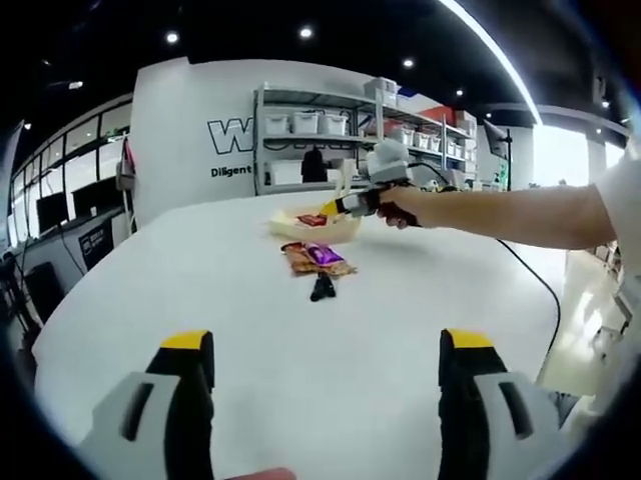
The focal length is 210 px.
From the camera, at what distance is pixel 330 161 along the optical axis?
2.67 metres

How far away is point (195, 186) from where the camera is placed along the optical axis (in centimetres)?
215.3

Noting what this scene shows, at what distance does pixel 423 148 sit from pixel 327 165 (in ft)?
5.14

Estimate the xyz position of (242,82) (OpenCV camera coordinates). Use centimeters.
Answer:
(-103.3, -200.5, 198.7)

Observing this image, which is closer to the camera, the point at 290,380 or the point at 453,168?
the point at 290,380

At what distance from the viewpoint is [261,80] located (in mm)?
2084

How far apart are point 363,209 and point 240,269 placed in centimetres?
22.3

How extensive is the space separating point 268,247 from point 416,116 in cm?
327.4

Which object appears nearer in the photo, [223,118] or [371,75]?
[223,118]

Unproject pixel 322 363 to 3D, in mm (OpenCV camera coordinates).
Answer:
(-2, 96, 144)

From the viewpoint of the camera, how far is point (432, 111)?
3238mm

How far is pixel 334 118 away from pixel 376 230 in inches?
83.94

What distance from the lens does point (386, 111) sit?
2.56 m

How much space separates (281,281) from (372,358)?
0.15 m

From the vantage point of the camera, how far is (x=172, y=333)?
0.510 feet

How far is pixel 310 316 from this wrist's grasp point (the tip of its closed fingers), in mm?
81

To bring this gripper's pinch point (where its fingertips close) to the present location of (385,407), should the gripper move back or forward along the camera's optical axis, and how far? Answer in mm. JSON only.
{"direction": "back", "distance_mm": 22}

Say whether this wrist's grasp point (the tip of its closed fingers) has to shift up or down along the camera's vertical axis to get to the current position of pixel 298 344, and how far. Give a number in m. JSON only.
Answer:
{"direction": "down", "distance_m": 0.038}

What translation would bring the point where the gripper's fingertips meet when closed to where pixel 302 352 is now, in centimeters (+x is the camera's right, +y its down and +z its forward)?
(-1.5, 4.1, 3.0)

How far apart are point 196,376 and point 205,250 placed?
0.35 metres

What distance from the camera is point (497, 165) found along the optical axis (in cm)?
343.0

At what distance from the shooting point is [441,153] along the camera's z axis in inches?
116.91

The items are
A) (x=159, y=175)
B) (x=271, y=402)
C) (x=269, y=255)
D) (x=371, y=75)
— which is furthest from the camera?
(x=371, y=75)

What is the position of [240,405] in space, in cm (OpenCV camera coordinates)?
(-5.6, 11.1, 10.1)

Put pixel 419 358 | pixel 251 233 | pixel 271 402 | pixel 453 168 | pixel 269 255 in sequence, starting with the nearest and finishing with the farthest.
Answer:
pixel 271 402 < pixel 419 358 < pixel 269 255 < pixel 251 233 < pixel 453 168

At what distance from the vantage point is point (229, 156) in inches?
88.50

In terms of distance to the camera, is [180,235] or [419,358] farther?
[180,235]
